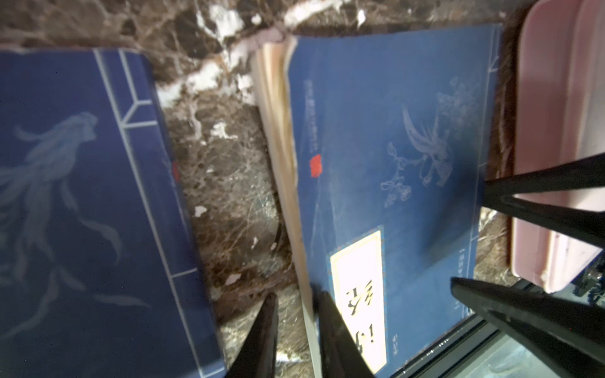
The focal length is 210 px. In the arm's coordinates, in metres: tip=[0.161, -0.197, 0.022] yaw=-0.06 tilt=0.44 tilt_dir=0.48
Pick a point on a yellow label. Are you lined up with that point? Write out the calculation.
Yellow label: pixel (356, 263)
Where the gripper would land: (284, 284)
Offset right in the image ≈ 0.032 m
Offset up in the image ≈ 0.011 m
Image right, in the arm's axes = (cos(yaw), sin(yaw)) = (cos(-0.06), sin(-0.06)) = (0.998, -0.060)
Image up, in the arm's axes = (-sin(yaw), cos(yaw)) = (0.060, 0.998)
Move = offset right · image right + offset up · image up = 0.032 · (0.998, -0.060) + 0.011 · (0.060, 0.998) = (0.033, 0.009) m
New position = tip + move = (0.161, -0.197) + (0.033, 0.009) = (0.194, -0.188) m
Length of the move = √(0.033² + 0.009²) = 0.034 m
Lined up (within 0.02 m)? 0.034 ≥ 0.02, so no
